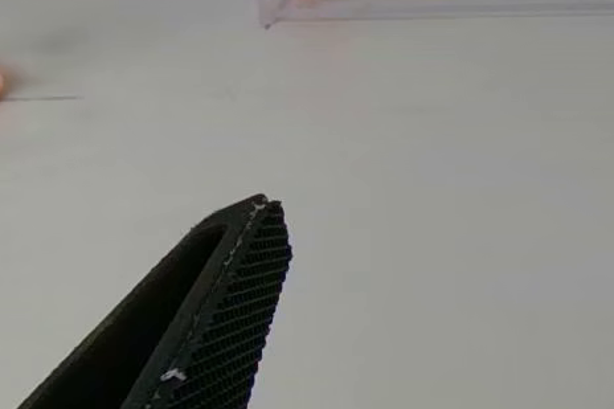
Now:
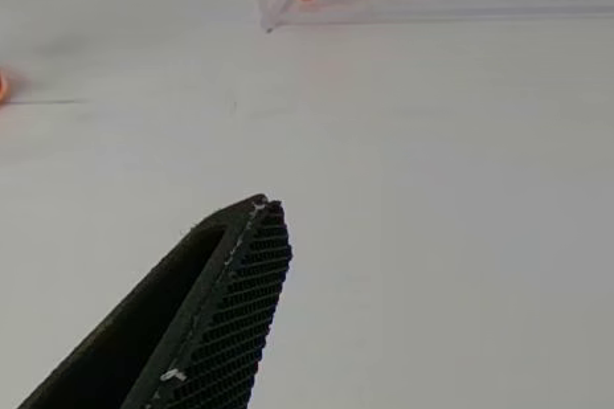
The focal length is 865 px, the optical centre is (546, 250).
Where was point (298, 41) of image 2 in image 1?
[296, 37]
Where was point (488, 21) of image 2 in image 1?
[488, 18]
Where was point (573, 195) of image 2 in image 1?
[573, 193]
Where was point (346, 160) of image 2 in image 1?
[344, 158]
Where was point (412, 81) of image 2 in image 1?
[411, 78]
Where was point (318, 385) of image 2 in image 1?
[316, 385]
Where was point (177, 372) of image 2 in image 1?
on the gripper
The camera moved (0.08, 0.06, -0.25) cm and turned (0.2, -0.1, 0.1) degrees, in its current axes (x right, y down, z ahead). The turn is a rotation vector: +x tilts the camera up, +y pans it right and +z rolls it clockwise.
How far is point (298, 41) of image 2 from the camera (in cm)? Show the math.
Same point in image 1: (296, 37)
Lens distortion: small
Without the rotation = (296, 37) rotated by (-0.2, 0.1, -0.1) degrees = (297, 41)
Shift in x = 297 - 298 = -1 px, too small to triangulate
Depth ~ 51.4 cm
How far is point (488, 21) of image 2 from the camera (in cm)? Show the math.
Same point in image 1: (488, 18)
Lens distortion: small
Without the rotation = (488, 18) rotated by (-0.2, 0.1, -0.1) degrees = (489, 21)
Shift in x = 489 - 488 = 1 px, too small to triangulate
Depth ~ 52.7 cm
